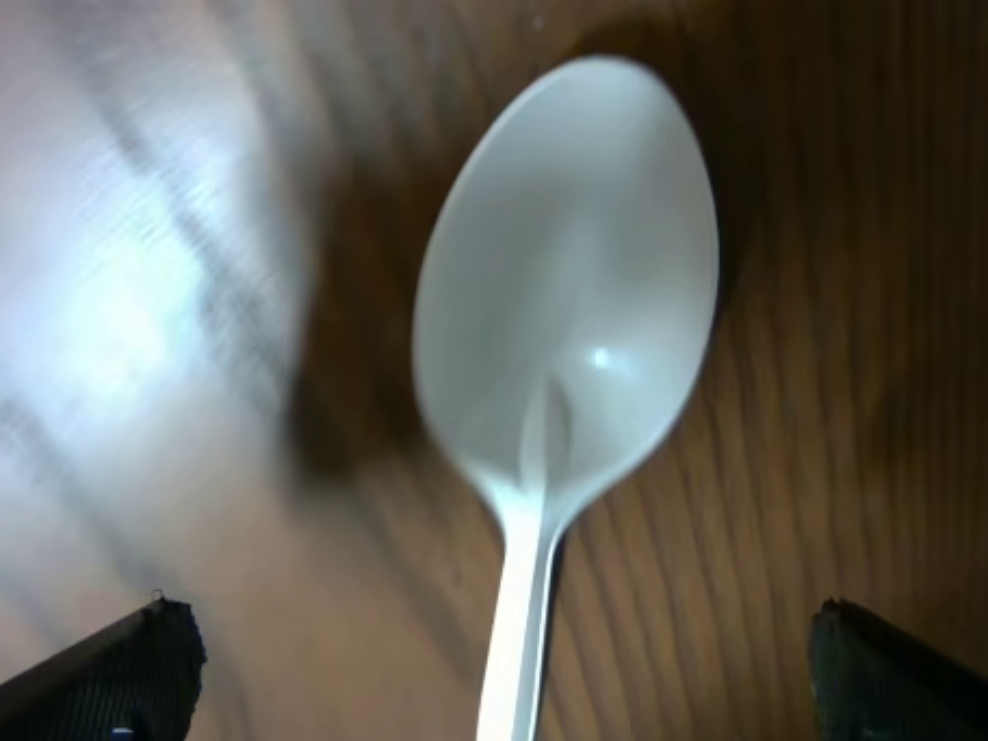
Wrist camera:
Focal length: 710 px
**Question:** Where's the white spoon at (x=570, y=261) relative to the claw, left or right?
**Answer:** That's right.

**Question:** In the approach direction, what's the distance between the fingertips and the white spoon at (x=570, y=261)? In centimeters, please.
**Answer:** It's 1.9 centimeters.

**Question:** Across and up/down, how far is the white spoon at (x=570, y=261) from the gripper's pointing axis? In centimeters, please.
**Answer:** The gripper should go 1.1 centimeters to the right and 4.7 centimeters up.

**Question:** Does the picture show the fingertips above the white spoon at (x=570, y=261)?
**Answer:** No.

